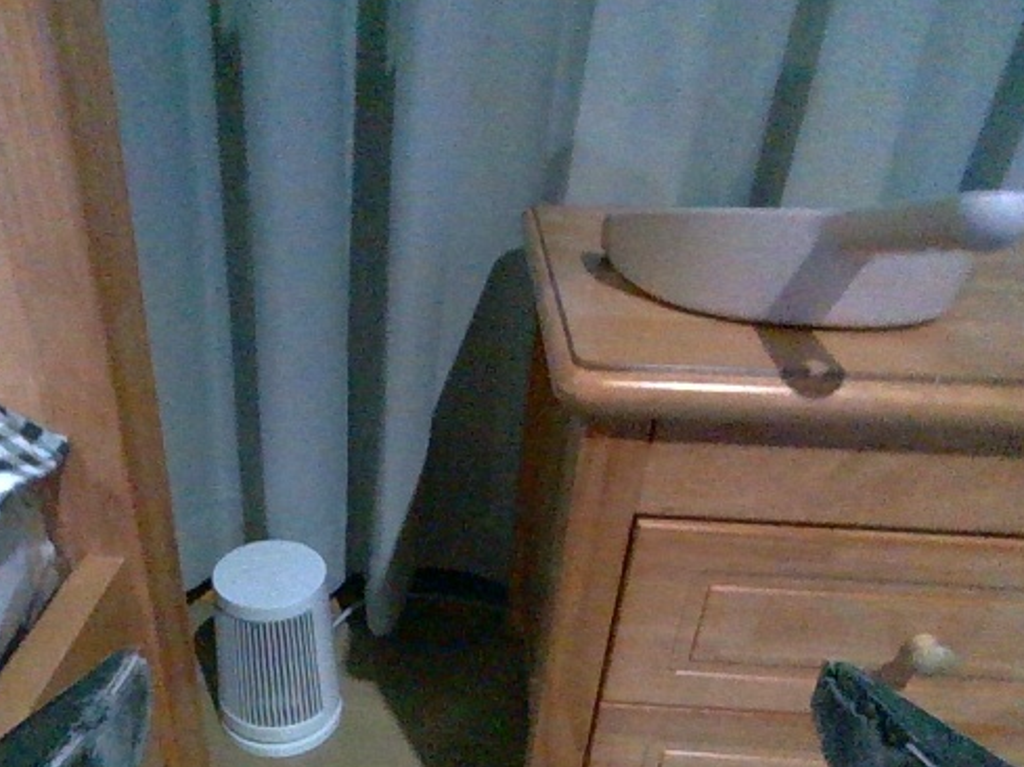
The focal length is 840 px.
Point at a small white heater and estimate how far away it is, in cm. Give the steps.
Pixel: (273, 623)
Opposite edges: (267, 541), (284, 756)
Size in pixels = sqrt((284 - 267)^2 + (756 - 541)^2) = 216 px
Actual size ≈ 21.7 cm
Distance = focal length * actual size / size in pixels = 840 * 21.7 / 216 = 84.4 cm
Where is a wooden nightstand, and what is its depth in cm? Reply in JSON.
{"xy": [757, 503], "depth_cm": 46.9}
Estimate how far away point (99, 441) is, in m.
0.419
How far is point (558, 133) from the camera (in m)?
0.736
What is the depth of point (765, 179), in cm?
74.1
